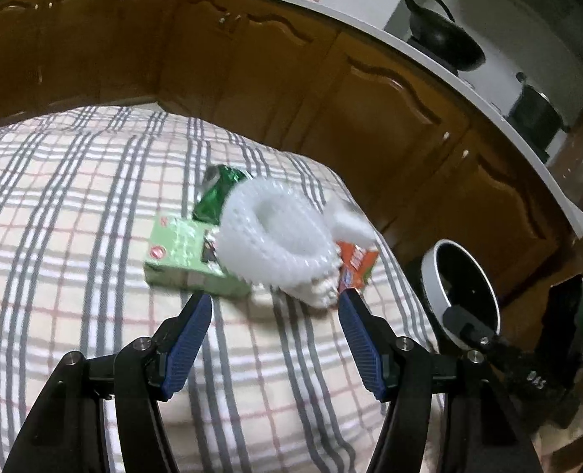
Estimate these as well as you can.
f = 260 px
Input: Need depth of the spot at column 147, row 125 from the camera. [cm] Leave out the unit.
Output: 38.9
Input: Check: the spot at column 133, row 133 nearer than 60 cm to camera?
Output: yes
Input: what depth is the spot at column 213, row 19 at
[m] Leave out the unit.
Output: 0.771
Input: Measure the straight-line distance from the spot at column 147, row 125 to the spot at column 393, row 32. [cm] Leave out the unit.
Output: 96.4
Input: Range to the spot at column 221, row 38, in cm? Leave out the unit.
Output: 80.0
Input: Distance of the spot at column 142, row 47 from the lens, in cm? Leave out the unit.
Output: 86.9
